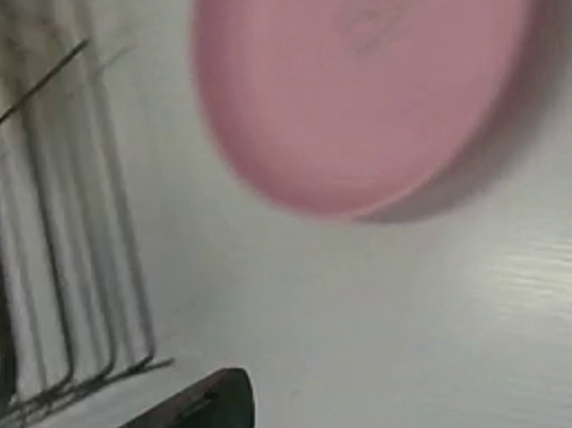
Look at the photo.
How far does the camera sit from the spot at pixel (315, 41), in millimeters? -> Somewhere near 433mm.
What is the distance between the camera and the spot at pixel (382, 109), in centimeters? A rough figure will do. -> It's 40cm away.
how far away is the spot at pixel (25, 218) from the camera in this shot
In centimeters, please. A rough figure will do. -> About 62cm.
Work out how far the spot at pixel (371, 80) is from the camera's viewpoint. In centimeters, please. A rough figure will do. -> 41cm from the camera.
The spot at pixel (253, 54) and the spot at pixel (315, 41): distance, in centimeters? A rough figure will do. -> roughly 4cm
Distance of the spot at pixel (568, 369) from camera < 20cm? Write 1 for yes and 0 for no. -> 0
